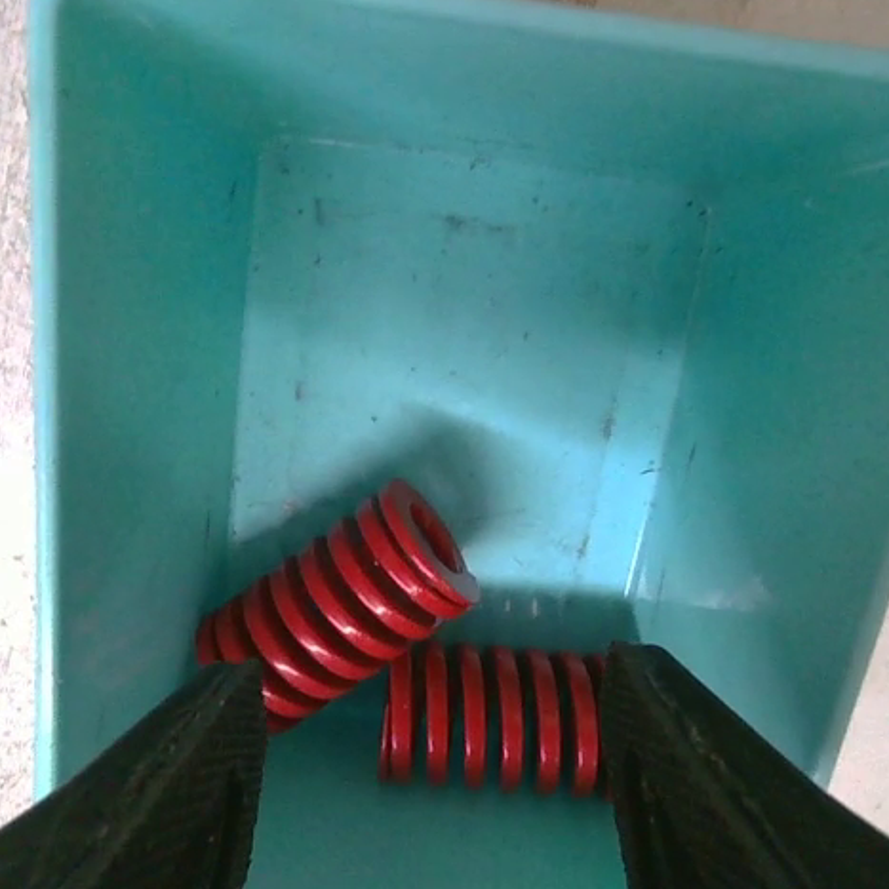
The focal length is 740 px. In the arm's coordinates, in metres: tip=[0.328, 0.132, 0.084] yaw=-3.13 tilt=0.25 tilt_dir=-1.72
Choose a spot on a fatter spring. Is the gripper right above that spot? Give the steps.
Fatter spring: pixel (339, 598)
Spot straight below the gripper: (414, 564)
Gap right in the image: about -0.013 m
Gap up in the image: about -0.007 m
Image right, in the arm's axes = (cos(yaw), sin(yaw)) = (cos(-3.13), sin(-3.13)) = (-1.000, -0.012)
Image up, in the arm's axes = (-sin(yaw), cos(yaw)) = (0.012, -1.000)
Move = gap right * image right + gap up * image up = -0.013 * (-1.000, -0.012) + (-0.007) * (0.012, -1.000) = (0.013, 0.007) m
New position = tip + move = (0.328, 0.132) + (0.013, 0.007) = (0.341, 0.139) m
Length of the move = sqrt(0.013^2 + 0.007^2) = 0.015 m
Lined up (within 0.02 m)? 0.015 < 0.02, so yes
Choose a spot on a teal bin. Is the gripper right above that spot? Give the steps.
Teal bin: pixel (132, 362)
Spot straight below the gripper: (414, 564)
Gap right in the image: about -0.040 m
Gap up in the image: about 0.040 m
Image right, in the arm's axes = (cos(yaw), sin(yaw)) = (cos(-3.13), sin(-3.13)) = (-1.000, -0.012)
Image up, in the arm's axes = (-sin(yaw), cos(yaw)) = (0.012, -1.000)
Move = gap right * image right + gap up * image up = -0.040 * (-1.000, -0.012) + 0.040 * (0.012, -1.000) = (0.040, -0.040) m
New position = tip + move = (0.328, 0.132) + (0.040, -0.040) = (0.368, 0.092) m
Length of the move = sqrt(0.040^2 + (-0.040)^2) = 0.057 m
Lined up (within 0.02 m)? 0.057 >= 0.02, so no
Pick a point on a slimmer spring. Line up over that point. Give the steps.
Slimmer spring: pixel (497, 714)
Spot straight below the gripper: (414, 564)
Gap right in the image: about 0.018 m
Gap up in the image: about -0.036 m
Image right, in the arm's axes = (cos(yaw), sin(yaw)) = (cos(-3.13), sin(-3.13)) = (-1.000, -0.012)
Image up, in the arm's axes = (-sin(yaw), cos(yaw)) = (0.012, -1.000)
Move = gap right * image right + gap up * image up = 0.018 * (-1.000, -0.012) + (-0.036) * (0.012, -1.000) = (-0.018, 0.036) m
New position = tip + move = (0.328, 0.132) + (-0.018, 0.036) = (0.310, 0.168) m
Length of the move = sqrt((-0.018)^2 + 0.036^2) = 0.040 m
Lined up before moving (within 0.02 m)? 0.040 >= 0.02, so no
